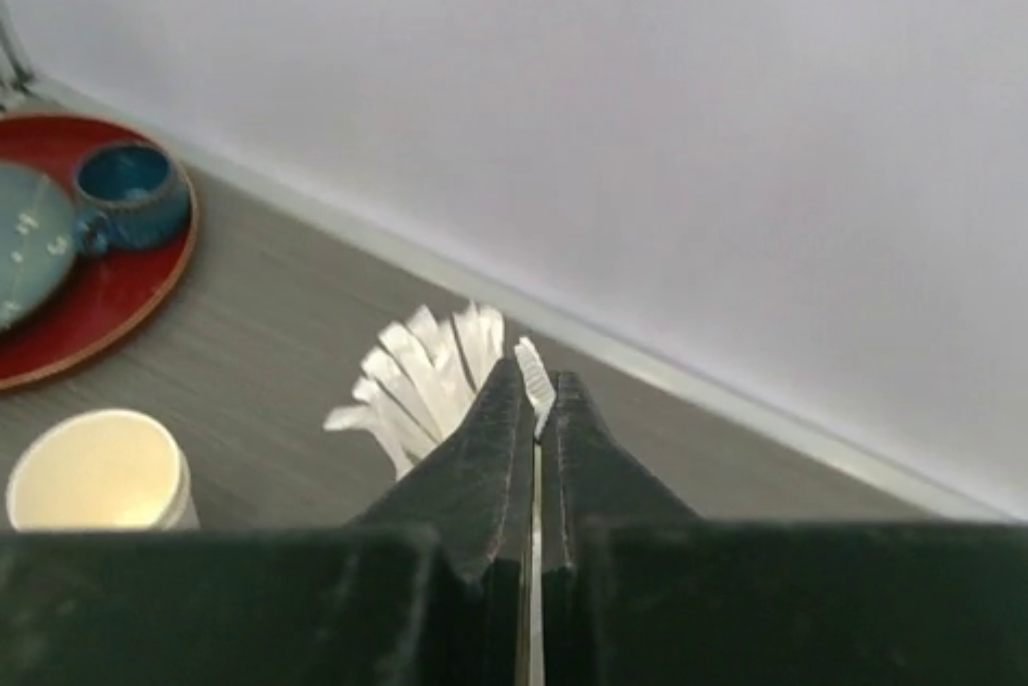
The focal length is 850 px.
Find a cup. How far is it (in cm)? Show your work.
Location: (104, 470)
Opposite edges: (16, 469), (187, 469)
Span in pixels = 187 - 16 = 171 px
Actual span ≈ 9.1 cm
Distance from the camera = focal length · actual span / span in pixels = 850 · 9.1 / 171 = 45.2 cm
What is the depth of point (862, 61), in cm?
47.1
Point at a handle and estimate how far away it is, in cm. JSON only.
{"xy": [89, 230], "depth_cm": 67.2}
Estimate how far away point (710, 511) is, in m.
0.63
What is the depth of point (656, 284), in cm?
67.2
